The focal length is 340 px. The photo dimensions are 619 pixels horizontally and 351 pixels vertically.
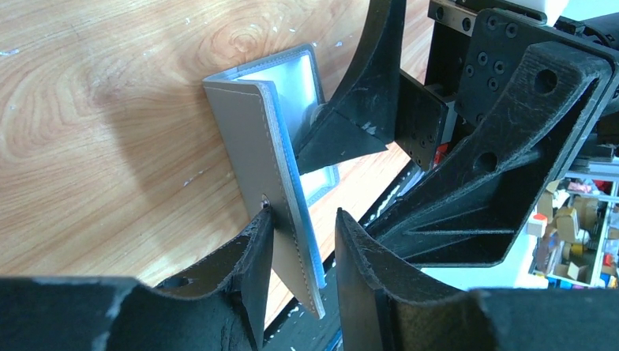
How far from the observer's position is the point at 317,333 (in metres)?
0.272

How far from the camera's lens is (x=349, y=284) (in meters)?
0.096

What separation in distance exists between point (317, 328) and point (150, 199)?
6.87 inches

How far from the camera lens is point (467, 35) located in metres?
0.161

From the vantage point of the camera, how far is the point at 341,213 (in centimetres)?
13.8

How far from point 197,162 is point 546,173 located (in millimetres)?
158

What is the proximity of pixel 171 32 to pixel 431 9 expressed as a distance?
0.433 feet

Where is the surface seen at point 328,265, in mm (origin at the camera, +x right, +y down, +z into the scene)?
(15, 72, 273)

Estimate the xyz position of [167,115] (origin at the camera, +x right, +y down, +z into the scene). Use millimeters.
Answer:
(-69, -29, 165)

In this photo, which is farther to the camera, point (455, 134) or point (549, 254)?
point (549, 254)

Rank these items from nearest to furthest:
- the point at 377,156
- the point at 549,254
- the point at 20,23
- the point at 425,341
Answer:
the point at 425,341 < the point at 20,23 < the point at 377,156 < the point at 549,254

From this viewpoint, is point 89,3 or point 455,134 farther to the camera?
point 455,134

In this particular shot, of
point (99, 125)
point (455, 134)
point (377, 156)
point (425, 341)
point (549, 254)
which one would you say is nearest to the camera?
point (425, 341)

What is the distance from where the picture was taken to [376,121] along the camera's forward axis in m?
0.217

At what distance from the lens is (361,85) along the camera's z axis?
196mm

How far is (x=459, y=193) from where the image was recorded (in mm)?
135

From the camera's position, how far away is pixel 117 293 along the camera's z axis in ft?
0.109

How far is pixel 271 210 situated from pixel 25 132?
0.325 feet

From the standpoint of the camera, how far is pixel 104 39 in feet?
0.468

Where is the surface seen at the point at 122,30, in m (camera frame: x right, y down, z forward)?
(-0.081, -0.063, 0.147)

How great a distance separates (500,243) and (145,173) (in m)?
0.172

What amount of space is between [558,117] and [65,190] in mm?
186

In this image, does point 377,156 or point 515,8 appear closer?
point 515,8
